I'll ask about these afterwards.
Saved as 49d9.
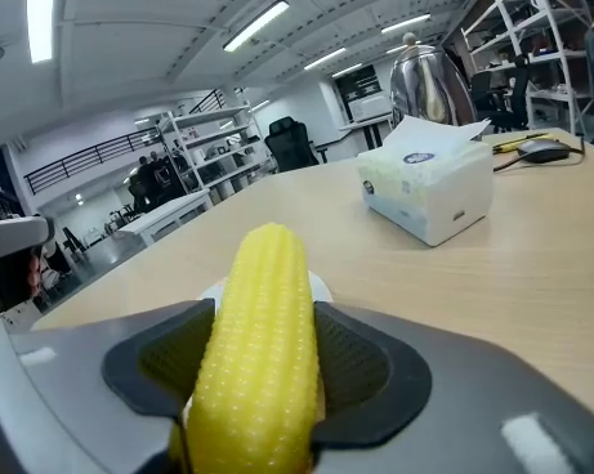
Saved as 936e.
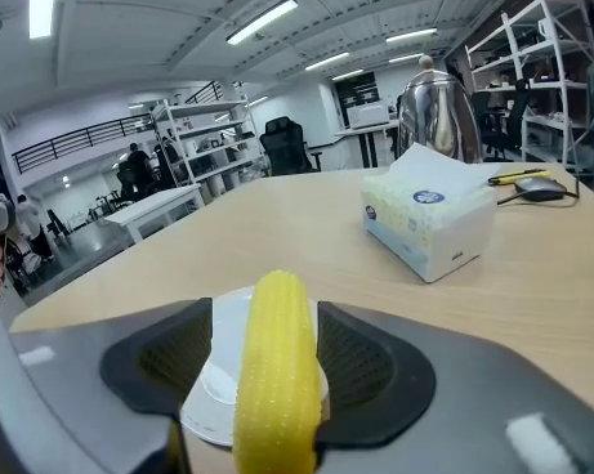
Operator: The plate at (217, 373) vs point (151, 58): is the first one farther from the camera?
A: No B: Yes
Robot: A
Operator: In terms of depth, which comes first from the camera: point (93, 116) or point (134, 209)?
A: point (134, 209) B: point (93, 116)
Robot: A
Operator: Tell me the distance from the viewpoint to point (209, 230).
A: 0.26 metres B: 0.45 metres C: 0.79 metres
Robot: B
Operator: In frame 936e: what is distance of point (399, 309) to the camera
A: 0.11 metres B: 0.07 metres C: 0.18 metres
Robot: C
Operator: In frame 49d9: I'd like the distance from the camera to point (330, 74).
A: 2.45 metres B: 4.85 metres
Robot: B
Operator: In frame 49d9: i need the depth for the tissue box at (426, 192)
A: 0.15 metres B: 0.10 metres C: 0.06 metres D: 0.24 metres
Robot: A
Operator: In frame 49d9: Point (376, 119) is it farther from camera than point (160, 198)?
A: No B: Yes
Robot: A
